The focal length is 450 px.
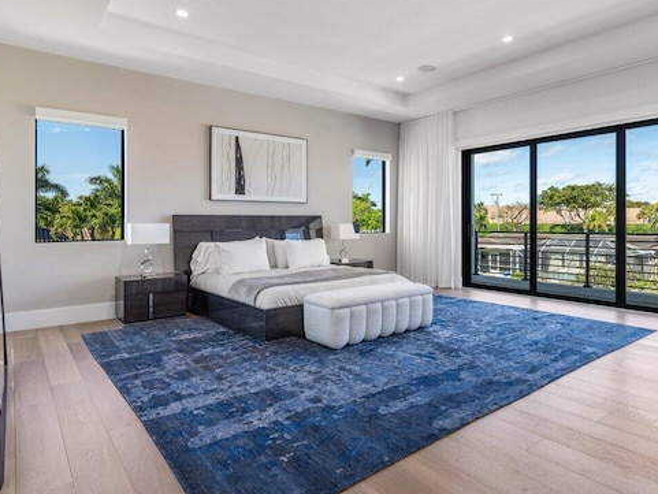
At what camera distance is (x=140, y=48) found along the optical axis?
4.55 meters

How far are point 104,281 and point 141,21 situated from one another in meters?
2.70

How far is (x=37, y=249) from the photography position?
15.5 feet

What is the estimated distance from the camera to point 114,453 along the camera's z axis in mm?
2166

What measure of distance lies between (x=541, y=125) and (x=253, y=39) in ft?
12.3

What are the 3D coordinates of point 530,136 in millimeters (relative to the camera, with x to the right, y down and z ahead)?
(2722, -1498, 5972)

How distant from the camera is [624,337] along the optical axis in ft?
13.1

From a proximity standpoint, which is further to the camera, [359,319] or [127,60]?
[127,60]

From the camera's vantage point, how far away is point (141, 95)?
5.21m

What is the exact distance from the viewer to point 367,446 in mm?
2155

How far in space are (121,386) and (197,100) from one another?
3.74 m

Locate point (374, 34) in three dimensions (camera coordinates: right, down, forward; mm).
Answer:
(468, -2178, 4602)

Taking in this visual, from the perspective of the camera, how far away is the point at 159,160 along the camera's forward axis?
210 inches

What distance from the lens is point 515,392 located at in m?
2.79

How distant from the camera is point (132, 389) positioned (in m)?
2.95

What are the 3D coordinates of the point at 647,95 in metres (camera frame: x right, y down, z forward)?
(3.49, -1.66, 4.76)

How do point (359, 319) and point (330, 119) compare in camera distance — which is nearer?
point (359, 319)

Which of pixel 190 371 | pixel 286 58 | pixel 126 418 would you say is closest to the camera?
pixel 126 418

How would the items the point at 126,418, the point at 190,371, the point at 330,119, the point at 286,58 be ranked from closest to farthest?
the point at 126,418
the point at 190,371
the point at 286,58
the point at 330,119

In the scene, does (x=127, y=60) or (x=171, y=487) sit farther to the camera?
(x=127, y=60)

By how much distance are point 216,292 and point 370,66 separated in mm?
3267

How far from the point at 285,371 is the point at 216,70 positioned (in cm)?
355

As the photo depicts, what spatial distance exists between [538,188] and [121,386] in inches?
219
